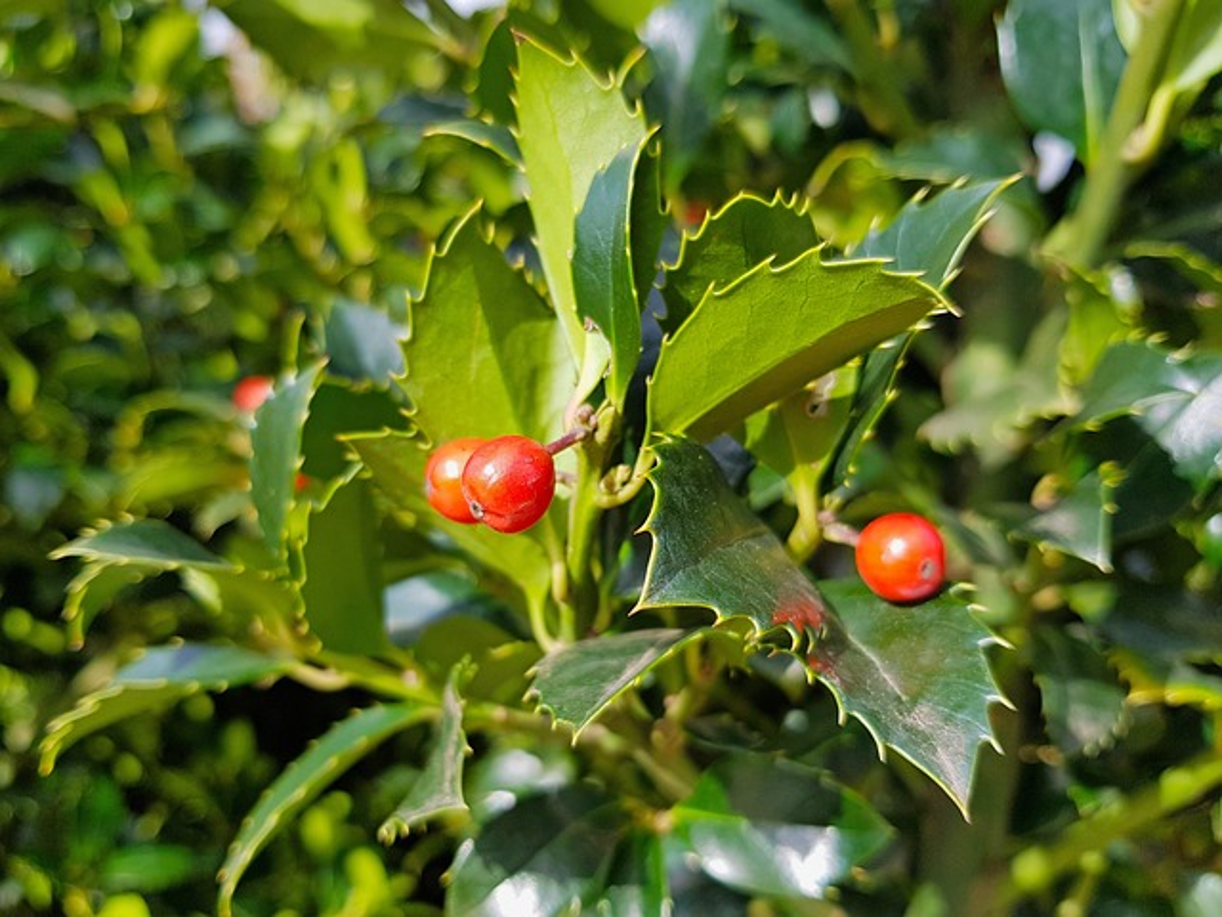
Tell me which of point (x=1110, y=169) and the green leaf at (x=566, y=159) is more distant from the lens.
Point (x=1110, y=169) is deeper.
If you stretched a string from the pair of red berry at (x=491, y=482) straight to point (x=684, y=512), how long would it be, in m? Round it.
Roughly 0.02 m.
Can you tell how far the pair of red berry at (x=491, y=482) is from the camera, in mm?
I'd say 167 mm.
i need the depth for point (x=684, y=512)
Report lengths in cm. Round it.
Looks like 16 cm.
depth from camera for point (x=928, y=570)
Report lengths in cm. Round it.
I'd say 18 cm.
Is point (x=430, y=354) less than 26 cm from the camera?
Yep.
